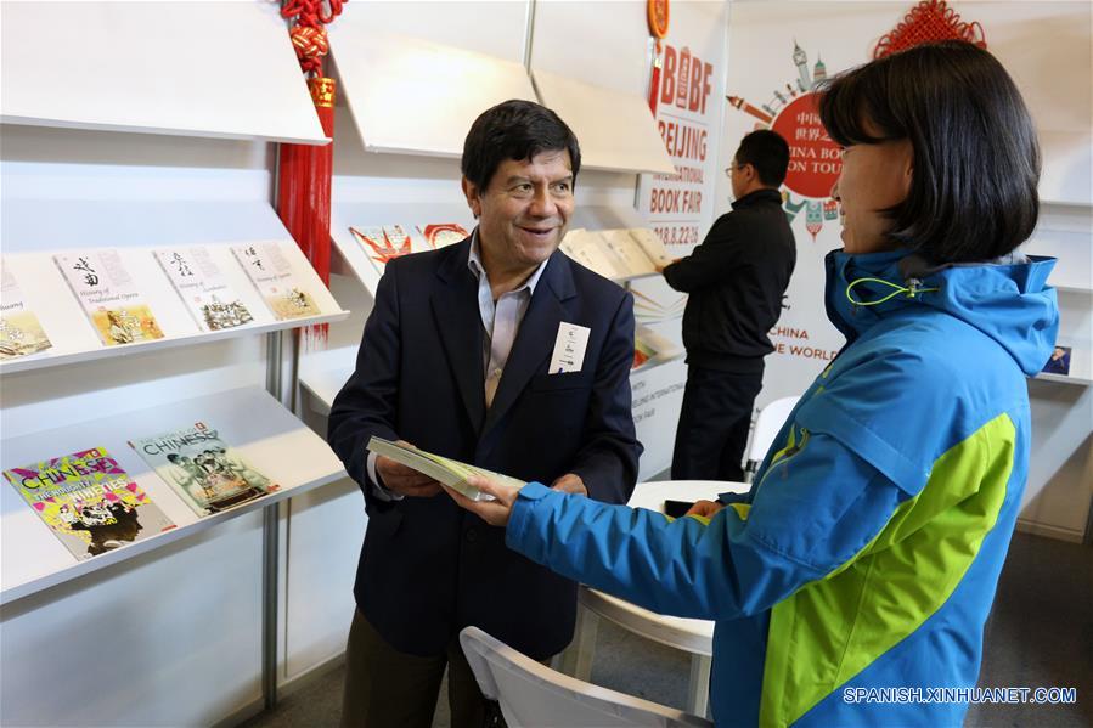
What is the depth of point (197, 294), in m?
1.99
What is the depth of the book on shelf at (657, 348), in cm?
404.7
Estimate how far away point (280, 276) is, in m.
2.16
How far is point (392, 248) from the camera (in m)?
2.54
